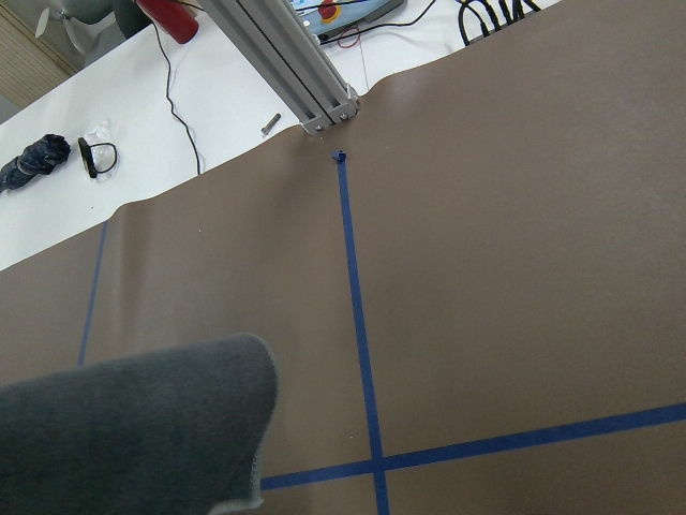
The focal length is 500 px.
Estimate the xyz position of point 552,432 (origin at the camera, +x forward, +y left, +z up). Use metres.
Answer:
(0.350, -0.147, -0.125)

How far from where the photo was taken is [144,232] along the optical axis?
68.8cm

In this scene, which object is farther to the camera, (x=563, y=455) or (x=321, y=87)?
(x=321, y=87)

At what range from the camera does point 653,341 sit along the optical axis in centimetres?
34.2

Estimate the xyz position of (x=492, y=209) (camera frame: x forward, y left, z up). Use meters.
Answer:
(0.443, -0.133, 0.041)

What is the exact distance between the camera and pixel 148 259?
659 millimetres

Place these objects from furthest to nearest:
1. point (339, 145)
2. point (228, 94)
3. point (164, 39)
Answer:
1. point (164, 39)
2. point (228, 94)
3. point (339, 145)

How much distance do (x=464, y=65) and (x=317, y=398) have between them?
1.227ft

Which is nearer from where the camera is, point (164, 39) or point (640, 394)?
point (640, 394)

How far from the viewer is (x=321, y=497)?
16.19 inches

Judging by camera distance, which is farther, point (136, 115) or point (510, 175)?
point (136, 115)

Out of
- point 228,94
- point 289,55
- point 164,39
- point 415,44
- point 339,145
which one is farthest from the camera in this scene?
point 164,39

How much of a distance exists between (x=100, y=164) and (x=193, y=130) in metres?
0.27

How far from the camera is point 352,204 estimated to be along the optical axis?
0.53 metres

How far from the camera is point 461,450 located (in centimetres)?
37.3

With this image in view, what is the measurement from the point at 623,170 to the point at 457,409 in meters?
0.23

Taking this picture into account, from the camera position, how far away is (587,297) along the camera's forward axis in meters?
0.38

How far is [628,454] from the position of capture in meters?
0.32

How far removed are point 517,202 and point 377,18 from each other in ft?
1.65

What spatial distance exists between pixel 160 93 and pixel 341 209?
27.93 inches

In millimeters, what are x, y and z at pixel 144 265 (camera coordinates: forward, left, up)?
(659, 266, -13)

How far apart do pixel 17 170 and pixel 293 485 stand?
1.09 m

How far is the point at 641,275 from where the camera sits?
0.36m
